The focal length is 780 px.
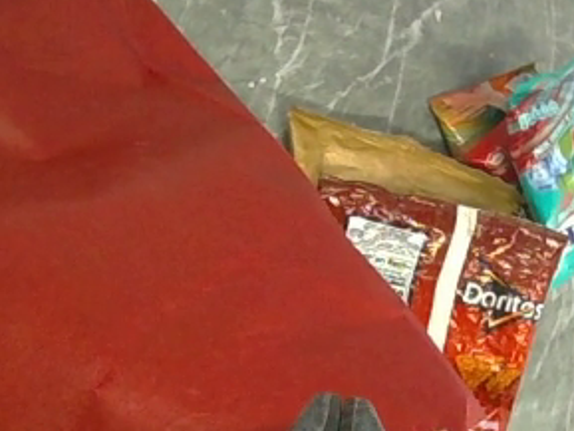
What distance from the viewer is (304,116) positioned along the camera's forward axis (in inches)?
20.71

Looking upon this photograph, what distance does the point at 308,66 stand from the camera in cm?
55.3

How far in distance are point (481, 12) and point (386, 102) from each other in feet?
0.513

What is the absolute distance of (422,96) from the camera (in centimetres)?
63.0

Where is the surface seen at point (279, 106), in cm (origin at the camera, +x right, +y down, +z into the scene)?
(-0.4, -7.1, 53.4)

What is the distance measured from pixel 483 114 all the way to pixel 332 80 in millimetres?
144

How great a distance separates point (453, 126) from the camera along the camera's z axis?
0.626 metres

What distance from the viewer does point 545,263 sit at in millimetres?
528

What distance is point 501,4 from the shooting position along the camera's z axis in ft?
2.317

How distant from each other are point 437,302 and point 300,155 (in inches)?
5.28

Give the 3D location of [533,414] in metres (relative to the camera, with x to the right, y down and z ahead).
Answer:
(0.238, 0.191, 0.717)

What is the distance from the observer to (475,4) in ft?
2.235

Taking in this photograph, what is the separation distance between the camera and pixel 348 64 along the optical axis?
578 millimetres

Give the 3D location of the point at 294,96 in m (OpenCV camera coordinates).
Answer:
(0.007, -0.079, 0.542)

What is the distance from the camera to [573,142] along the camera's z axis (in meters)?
0.582
